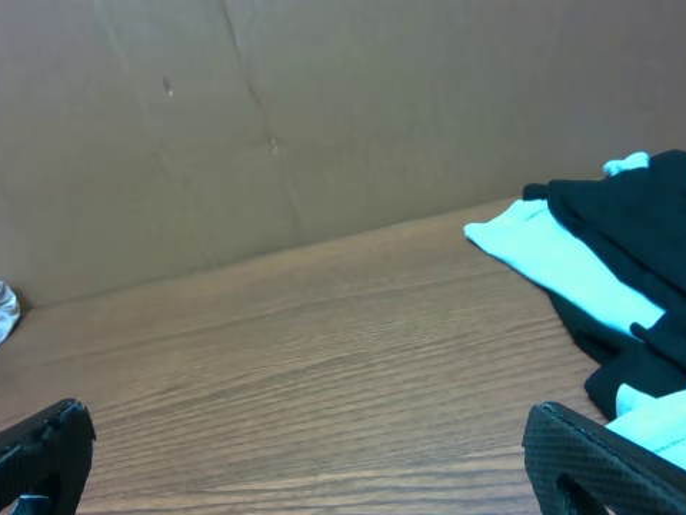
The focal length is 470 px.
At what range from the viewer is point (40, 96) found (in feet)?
1.826

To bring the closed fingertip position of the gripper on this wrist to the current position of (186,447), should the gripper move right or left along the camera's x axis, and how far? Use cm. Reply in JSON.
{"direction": "left", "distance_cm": 11.7}

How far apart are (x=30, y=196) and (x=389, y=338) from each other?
543 millimetres

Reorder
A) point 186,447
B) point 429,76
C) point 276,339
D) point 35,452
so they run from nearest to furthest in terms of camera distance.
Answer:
point 35,452 → point 186,447 → point 276,339 → point 429,76

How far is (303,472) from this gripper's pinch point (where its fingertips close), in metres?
0.246

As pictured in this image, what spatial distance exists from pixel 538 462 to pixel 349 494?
22.7cm

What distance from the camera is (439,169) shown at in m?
0.617

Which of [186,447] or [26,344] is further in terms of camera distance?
[26,344]

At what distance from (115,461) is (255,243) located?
0.354 meters

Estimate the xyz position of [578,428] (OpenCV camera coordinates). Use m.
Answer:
(0.040, 0.029, 0.081)

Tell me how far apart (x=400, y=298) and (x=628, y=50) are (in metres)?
0.399

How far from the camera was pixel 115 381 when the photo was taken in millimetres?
469

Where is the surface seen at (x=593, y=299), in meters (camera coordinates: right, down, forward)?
(0.196, 0.033, 0.377)

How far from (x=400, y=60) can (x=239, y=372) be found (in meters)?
0.401

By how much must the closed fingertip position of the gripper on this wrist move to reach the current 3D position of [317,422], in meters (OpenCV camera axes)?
(-0.012, 0.090, 0.256)

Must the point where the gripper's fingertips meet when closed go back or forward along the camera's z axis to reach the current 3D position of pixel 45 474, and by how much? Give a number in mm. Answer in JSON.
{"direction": "back", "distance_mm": 20}

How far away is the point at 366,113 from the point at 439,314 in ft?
0.925

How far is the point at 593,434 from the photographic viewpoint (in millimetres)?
79

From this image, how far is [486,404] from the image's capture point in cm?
32.9

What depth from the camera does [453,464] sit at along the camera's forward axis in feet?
0.961

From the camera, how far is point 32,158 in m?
0.592

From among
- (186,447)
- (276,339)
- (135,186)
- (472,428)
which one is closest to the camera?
(472,428)

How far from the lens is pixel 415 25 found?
539mm

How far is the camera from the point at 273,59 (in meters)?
0.552

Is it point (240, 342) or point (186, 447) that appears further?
point (240, 342)

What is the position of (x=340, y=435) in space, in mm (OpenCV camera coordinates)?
(-2, 128, 334)
